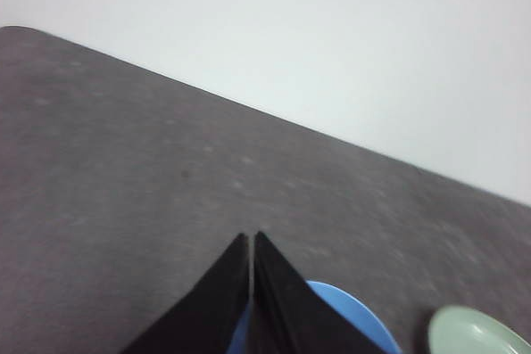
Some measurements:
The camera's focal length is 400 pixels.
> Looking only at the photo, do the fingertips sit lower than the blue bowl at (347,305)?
no
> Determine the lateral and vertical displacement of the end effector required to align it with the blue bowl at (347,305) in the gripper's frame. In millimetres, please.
94 millimetres to the right, 217 millimetres down
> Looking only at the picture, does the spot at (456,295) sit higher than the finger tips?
no
